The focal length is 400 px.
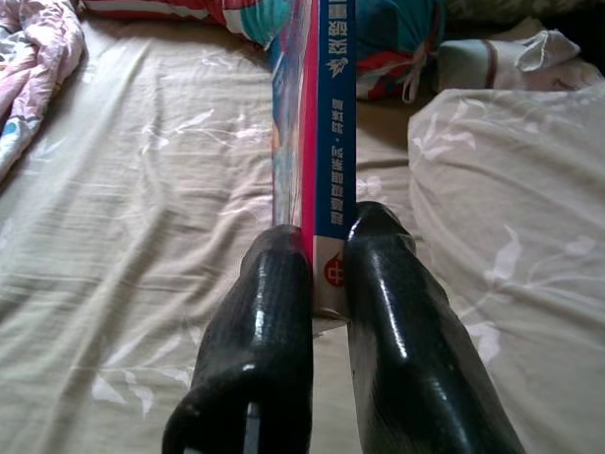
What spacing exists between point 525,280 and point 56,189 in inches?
23.58

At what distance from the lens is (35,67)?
0.699 meters

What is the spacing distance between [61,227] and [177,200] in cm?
15.2

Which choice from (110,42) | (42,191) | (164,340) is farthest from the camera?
(110,42)

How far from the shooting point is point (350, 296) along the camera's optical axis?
77 mm

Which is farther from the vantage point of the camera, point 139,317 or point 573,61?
point 573,61

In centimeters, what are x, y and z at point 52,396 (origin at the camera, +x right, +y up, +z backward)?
(-24.0, -16.2, -37.8)

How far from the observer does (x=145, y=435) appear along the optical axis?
1.159 feet

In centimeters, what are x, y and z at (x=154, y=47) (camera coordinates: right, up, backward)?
(-30.8, 37.2, -80.8)

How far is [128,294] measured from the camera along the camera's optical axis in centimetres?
44.8

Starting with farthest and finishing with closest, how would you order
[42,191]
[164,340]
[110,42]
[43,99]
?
1. [110,42]
2. [43,99]
3. [42,191]
4. [164,340]

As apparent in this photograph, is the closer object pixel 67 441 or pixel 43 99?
pixel 67 441

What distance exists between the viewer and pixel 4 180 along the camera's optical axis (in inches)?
22.60

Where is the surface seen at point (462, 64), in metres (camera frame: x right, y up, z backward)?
(0.268, 0.272, -0.652)

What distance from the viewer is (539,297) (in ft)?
1.056

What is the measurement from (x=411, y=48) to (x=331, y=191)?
577 millimetres

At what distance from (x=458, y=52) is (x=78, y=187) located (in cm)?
64.7

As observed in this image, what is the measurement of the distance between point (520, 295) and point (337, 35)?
311mm

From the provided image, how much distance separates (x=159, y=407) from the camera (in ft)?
1.212

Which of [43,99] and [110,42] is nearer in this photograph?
[43,99]

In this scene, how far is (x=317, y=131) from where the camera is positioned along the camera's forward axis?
0.087 meters

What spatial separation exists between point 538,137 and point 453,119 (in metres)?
0.097

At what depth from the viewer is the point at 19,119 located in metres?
0.614
